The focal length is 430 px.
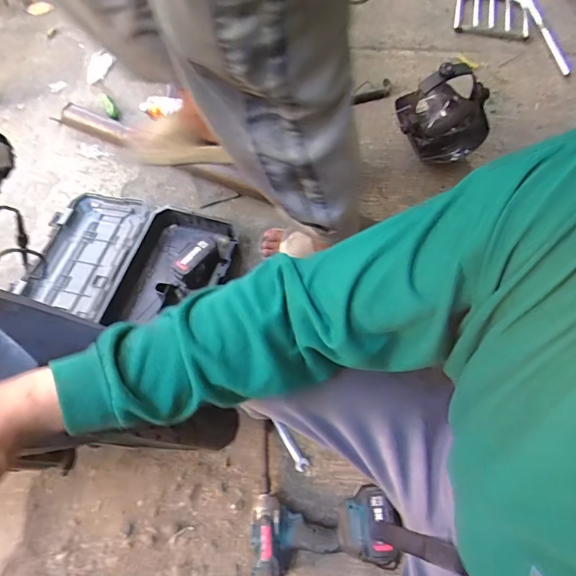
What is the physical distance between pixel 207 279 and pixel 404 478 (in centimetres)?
64.9

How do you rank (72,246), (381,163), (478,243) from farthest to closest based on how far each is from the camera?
(381,163)
(72,246)
(478,243)

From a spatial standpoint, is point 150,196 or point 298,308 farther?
point 150,196

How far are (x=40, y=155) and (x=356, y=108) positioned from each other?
91.9 centimetres

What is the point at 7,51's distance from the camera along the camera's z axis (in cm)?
147.5

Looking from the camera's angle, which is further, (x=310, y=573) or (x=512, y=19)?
(x=512, y=19)

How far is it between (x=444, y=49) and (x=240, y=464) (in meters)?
1.374

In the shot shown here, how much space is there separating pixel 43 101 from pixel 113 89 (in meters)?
0.205

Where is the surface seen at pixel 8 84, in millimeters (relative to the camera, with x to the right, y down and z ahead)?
(-881, -644, 1365)

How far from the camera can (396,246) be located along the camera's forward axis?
312 millimetres

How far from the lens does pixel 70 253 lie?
1066 mm

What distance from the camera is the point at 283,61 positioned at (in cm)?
45.6

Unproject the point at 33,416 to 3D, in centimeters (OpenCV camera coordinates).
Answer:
(-17.6, 8.9, 29.9)

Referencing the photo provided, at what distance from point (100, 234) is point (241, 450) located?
0.632m

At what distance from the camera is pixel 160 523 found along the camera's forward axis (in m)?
0.802

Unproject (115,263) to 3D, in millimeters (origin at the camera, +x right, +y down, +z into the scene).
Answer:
(-407, -57, 1022)

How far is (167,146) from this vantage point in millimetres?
847

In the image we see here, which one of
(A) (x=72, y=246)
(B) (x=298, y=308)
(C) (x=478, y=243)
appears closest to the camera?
(C) (x=478, y=243)

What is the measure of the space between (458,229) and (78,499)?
84.6 centimetres

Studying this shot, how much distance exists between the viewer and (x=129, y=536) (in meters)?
0.791

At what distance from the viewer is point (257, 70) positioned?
1.532 feet

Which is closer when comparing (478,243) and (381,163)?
(478,243)

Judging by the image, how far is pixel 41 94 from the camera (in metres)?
1.324
